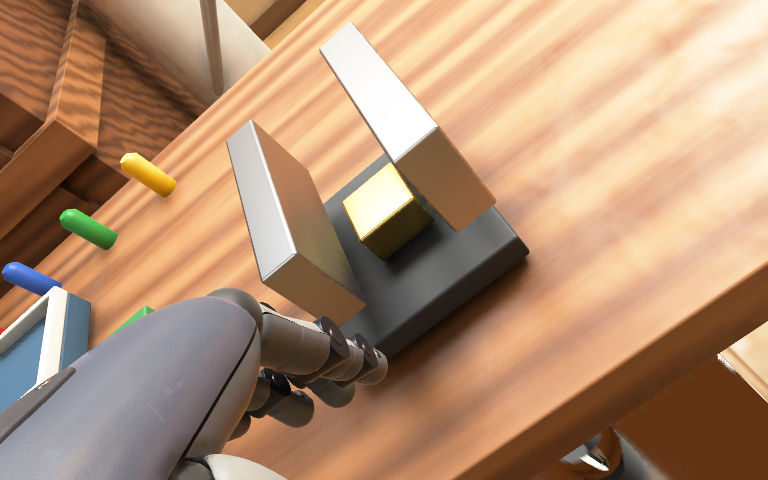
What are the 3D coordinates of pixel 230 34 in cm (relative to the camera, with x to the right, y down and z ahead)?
(-28.9, -38.7, 108.2)

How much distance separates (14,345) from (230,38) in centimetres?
71.7

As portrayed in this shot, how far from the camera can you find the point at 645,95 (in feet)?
1.041

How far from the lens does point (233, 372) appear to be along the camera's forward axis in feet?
0.373

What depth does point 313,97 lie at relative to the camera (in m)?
0.530

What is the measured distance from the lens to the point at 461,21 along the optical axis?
45.7cm

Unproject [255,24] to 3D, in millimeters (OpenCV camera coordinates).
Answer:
(-612, -1026, 2738)

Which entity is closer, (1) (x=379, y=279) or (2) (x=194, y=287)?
(1) (x=379, y=279)

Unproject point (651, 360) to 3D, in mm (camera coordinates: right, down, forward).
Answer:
(119, 54, 257)

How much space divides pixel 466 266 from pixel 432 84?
0.620 feet

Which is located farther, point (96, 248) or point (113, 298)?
point (96, 248)

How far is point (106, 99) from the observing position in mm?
915

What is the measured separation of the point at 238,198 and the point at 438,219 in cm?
24.6

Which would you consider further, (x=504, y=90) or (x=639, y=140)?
(x=504, y=90)

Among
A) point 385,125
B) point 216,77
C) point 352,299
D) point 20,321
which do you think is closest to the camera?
point 385,125

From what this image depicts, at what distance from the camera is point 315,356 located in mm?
168

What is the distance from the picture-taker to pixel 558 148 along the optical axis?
0.333 metres

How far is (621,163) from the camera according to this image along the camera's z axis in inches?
11.94

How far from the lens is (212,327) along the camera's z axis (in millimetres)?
119

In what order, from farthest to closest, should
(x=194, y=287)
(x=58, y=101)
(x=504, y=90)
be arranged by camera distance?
(x=58, y=101), (x=194, y=287), (x=504, y=90)

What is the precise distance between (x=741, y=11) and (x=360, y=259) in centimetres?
25.0

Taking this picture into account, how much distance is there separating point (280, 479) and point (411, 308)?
0.684ft

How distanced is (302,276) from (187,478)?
0.171 metres
